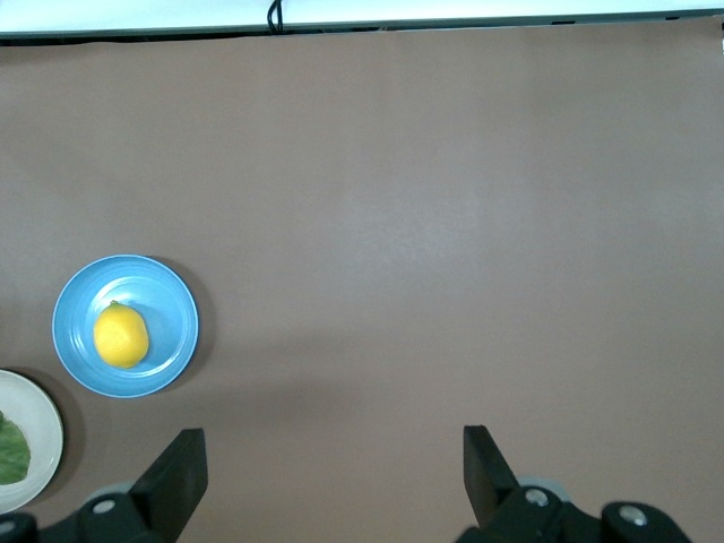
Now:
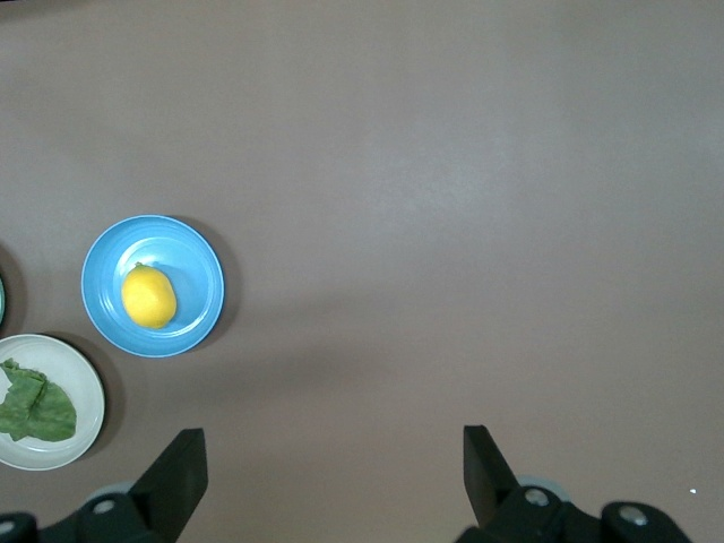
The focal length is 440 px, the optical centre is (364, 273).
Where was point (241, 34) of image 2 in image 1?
[233, 91]
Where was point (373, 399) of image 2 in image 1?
[341, 448]
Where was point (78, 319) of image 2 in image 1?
[45, 355]
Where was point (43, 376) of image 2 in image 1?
[1, 413]
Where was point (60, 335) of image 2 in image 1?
[24, 371]
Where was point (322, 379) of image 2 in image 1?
[291, 426]
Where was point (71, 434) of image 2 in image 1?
[22, 477]
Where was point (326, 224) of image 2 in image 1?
[303, 272]
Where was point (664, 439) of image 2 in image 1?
[624, 497]
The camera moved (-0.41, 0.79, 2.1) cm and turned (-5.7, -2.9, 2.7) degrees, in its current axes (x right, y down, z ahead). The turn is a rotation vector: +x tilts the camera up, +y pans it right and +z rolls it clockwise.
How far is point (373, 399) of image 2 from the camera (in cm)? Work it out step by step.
Match in image 1: (341, 448)
Lens distortion: small
Without the rotation = (341, 448) rotated by (5.7, 2.9, -2.7) degrees = (371, 399)
Shift in x = 371 - 373 = -2 px, too small to triangulate
Depth ≈ 63.5 cm
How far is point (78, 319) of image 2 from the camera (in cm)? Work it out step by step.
Match in image 1: (45, 355)
Lens distortion: small
Without the rotation = (45, 355) rotated by (5.7, 2.9, -2.7) degrees = (85, 322)
Shift in x = 85 - 78 = 7 px, too small to triangulate
Depth ≈ 63.0 cm
